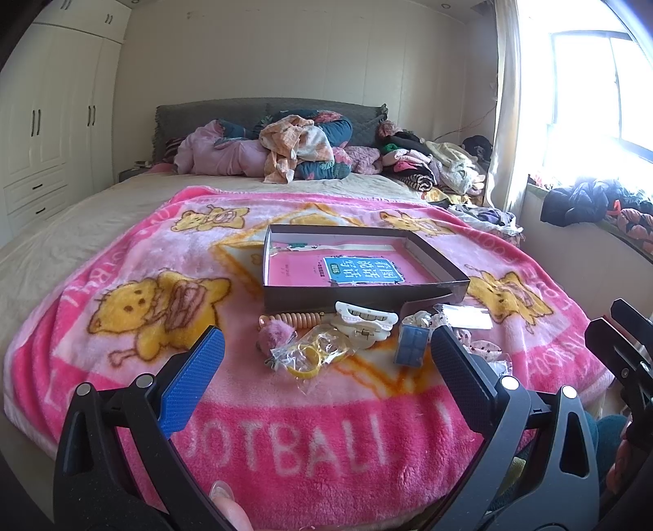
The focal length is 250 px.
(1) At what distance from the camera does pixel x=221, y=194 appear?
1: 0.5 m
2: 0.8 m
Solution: 2
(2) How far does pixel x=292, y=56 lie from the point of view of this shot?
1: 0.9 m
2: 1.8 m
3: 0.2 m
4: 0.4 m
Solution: 2
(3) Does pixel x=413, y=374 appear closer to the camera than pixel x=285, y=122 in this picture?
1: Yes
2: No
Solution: 1
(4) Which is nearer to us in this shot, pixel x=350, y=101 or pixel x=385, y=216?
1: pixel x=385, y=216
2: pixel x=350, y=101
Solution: 1
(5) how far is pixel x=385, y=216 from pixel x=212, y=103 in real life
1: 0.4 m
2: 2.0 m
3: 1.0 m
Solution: 2
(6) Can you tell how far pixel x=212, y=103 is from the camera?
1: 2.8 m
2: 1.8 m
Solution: 2
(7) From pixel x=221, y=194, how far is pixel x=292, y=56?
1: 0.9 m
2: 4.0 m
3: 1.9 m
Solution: 3
